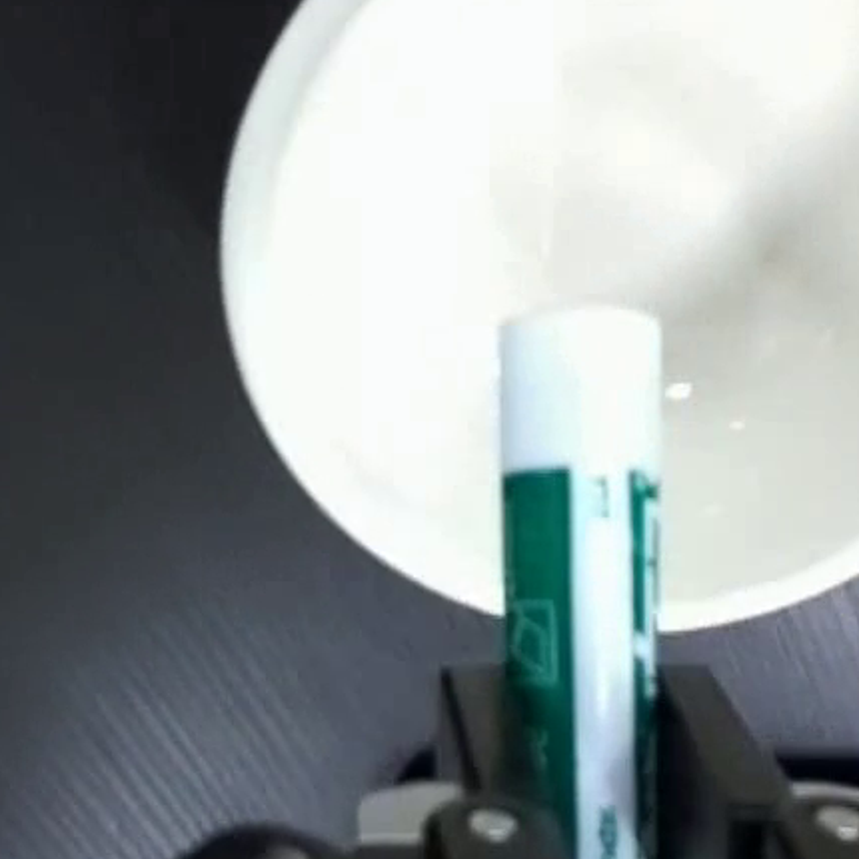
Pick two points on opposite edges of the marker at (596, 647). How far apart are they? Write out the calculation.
True size ≈ 1.6 cm
Opposite edges: (505, 649), (655, 646)
Size in the image = sqrt((655 - 505)^2 + (649 - 646)^2) = 150 px
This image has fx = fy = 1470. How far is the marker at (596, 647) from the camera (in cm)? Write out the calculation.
Distance from the camera = focal length * true size / size in the image = 1470 * 1.6 / 150 = 15.7 cm
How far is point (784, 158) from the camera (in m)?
0.260
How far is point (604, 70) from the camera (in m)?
0.256
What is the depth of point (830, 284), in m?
0.261
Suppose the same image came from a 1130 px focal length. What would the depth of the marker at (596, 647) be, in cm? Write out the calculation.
Distance from the camera = focal length * true size / size in the image = 1130 * 1.6 / 150 = 12.1 cm
